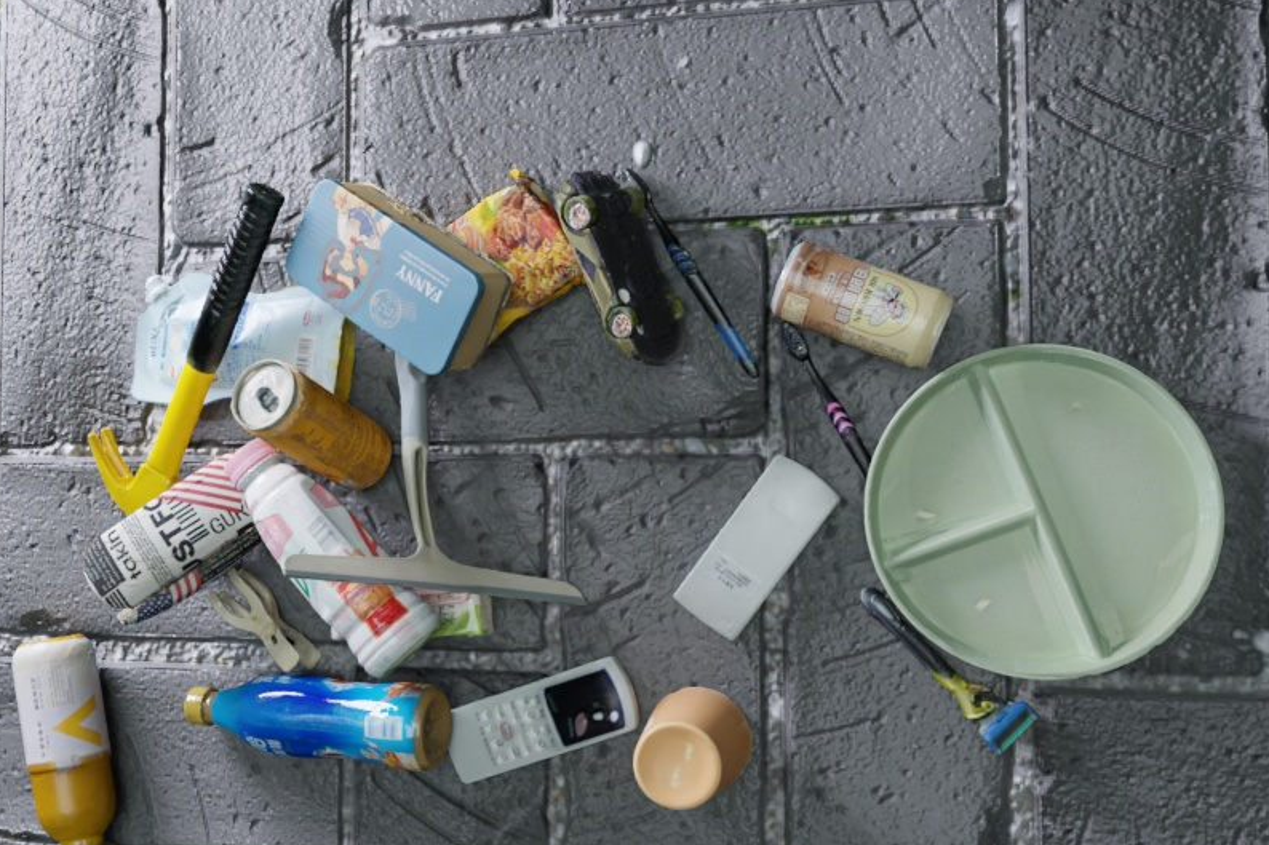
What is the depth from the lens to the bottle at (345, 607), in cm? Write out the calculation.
Opposite edges: (238, 449), (412, 654)
Physical size across the view ≈ 20.0 cm
Size in pixels = √((412 − 238)² + (654 − 449)²) = 269 px
Focal length ≈ 1470 px
Distance from the camera = focal length × physical size / size in pixels = 1470 × 20.0 / 269 = 109.3 cm
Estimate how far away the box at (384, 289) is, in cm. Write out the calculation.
Opposite edges: (302, 213), (489, 339)
Physical size across the view ≈ 16.9 cm
Size in pixels = √((489 − 302)² + (339 − 213)²) = 225 px
Distance from the camera = focal length × physical size / size in pixels = 1470 × 16.9 / 225 = 110.4 cm
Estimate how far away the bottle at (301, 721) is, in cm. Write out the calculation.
Opposite edges: (183, 711), (451, 729)
Physical size across the view ≈ 20.9 cm
Size in pixels = √((451 − 183)² + (729 − 711)²) = 269 px
Distance from the camera = focal length × physical size / size in pixels = 1470 × 20.9 / 269 = 114.2 cm
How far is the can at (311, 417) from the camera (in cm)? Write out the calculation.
Opposite edges: (238, 380), (386, 472)
Physical size across the view ≈ 13.2 cm
Size in pixels = √((386 − 238)² + (472 − 380)²) = 174 px
Distance from the camera = focal length × physical size / size in pixels = 1470 × 13.2 / 174 = 111.5 cm
